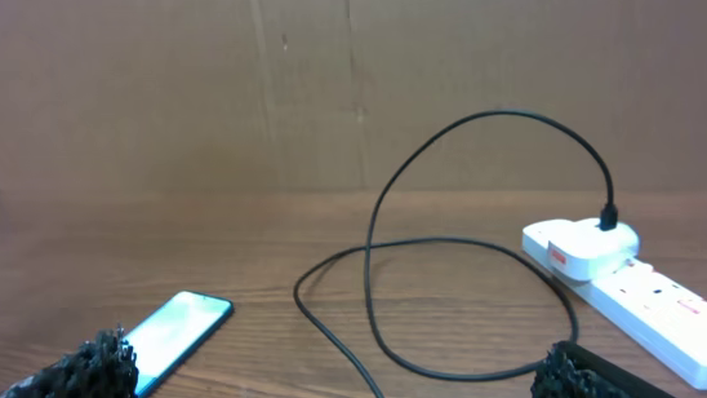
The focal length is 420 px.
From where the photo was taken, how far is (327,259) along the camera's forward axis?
479 mm

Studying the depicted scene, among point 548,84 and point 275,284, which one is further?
point 548,84

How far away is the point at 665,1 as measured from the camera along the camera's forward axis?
47.8 centimetres

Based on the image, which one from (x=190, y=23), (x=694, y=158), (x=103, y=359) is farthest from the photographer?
(x=190, y=23)

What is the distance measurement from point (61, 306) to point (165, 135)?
346 mm

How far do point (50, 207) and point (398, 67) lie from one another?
2.229 feet

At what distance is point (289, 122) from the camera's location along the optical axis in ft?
2.131

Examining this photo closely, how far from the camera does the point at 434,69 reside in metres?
0.568

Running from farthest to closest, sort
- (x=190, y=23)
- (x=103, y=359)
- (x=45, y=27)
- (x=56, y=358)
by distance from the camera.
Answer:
(x=45, y=27), (x=190, y=23), (x=56, y=358), (x=103, y=359)

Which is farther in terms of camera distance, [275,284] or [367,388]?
[275,284]

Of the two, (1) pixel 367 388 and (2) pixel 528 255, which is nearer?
(1) pixel 367 388

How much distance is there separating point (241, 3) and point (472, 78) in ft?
1.120

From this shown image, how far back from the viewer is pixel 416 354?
0.338m

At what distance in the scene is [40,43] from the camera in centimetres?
70.8

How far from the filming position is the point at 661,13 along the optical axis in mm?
483

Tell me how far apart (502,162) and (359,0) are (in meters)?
0.294

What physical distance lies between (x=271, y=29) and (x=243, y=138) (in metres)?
0.177

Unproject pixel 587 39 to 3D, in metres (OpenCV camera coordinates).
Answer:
(0.282, -0.192, 0.510)

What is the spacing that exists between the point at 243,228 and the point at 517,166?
0.395 meters

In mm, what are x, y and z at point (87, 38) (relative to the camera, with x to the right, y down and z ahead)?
(-439, -264, 681)

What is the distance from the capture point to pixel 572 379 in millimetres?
85

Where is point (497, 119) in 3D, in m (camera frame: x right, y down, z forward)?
(0.195, -0.107, 0.572)

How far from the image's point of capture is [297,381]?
326mm
